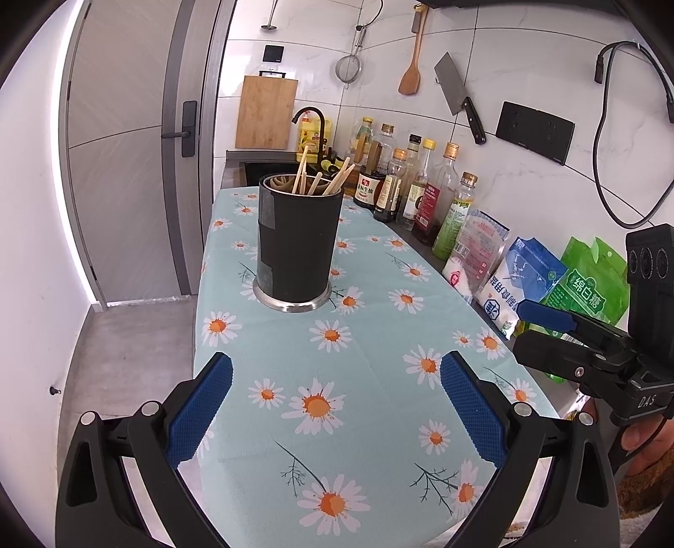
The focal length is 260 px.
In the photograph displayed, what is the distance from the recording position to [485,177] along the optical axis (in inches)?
18.85

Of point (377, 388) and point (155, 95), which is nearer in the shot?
point (377, 388)

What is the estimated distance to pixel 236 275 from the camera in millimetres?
399

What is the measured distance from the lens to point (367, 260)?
0.505 m

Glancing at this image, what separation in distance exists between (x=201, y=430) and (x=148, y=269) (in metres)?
1.627

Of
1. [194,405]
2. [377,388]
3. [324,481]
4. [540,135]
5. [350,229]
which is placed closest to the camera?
[194,405]

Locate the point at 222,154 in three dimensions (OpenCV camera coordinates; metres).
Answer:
(-0.565, -0.617, 1.064)

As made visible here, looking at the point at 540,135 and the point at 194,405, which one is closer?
the point at 194,405

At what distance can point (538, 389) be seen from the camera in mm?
292

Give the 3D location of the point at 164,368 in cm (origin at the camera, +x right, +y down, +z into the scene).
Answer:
(-91.1, 44.8, 108.5)

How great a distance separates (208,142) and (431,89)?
1.001 metres

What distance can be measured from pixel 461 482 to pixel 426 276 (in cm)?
38.1

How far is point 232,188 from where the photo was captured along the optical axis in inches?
28.93

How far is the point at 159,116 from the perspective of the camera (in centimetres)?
81.5

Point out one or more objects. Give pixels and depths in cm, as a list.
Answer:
- black faucet (322, 133): 102.4 cm
- cleaver (459, 97): 46.5 cm
- black cylindrical utensil holder (298, 243): 30.6 cm
- daisy-print tablecloth (371, 380): 28.8 cm

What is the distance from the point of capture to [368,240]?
57.8 centimetres

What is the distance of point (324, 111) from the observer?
1097 millimetres

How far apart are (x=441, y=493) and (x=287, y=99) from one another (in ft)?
4.517
